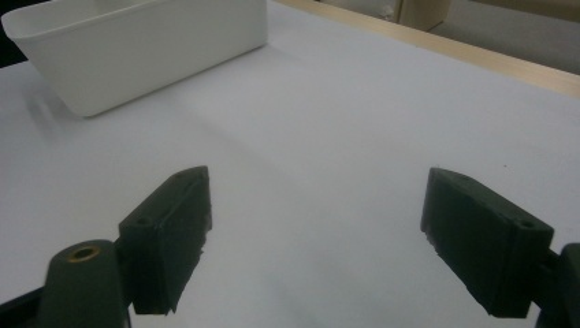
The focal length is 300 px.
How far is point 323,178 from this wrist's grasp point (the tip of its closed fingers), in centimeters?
13.3

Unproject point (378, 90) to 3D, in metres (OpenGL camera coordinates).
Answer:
(0.097, 0.080, -0.325)

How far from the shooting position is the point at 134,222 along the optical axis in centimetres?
6.6

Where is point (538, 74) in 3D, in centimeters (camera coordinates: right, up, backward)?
(30.1, 10.8, -35.7)

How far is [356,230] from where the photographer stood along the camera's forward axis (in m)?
0.21

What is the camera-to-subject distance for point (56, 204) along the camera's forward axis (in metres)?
0.24

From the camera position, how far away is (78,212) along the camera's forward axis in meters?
0.24

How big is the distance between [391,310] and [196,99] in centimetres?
28.4

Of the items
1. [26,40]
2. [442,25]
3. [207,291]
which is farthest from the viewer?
[442,25]

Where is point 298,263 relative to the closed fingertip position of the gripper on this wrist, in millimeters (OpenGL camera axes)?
(-3, -58, -81)

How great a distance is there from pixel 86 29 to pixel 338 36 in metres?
0.31

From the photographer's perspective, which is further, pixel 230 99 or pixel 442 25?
pixel 442 25

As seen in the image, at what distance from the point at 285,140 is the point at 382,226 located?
120mm

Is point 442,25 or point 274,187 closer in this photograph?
point 274,187

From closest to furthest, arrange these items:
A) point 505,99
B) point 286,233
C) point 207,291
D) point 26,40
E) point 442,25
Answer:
point 207,291 → point 286,233 → point 26,40 → point 505,99 → point 442,25

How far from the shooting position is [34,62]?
274 millimetres

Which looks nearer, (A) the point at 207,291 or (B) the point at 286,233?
(A) the point at 207,291

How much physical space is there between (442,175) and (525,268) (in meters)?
0.03

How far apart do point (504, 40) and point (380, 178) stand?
2163 mm

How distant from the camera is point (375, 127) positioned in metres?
0.28

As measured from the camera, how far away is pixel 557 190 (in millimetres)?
215

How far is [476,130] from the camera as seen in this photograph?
0.27 metres

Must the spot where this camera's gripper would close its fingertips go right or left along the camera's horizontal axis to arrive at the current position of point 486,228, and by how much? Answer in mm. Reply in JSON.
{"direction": "right", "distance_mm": 38}

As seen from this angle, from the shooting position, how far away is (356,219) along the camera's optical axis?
21.3cm

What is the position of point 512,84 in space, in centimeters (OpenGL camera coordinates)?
(23.7, 8.5, -31.4)

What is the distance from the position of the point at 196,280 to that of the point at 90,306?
6.03 inches

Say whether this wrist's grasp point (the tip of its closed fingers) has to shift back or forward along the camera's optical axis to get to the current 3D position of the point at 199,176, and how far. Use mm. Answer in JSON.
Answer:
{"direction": "back", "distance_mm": 24}
